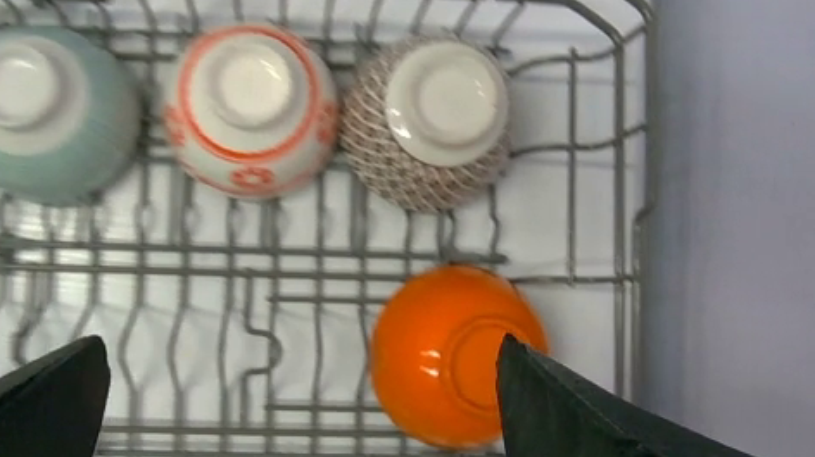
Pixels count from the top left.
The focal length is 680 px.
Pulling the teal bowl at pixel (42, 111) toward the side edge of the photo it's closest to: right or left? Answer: left
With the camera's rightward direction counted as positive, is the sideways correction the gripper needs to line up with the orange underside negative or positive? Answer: positive
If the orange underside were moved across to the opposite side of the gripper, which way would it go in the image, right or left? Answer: left
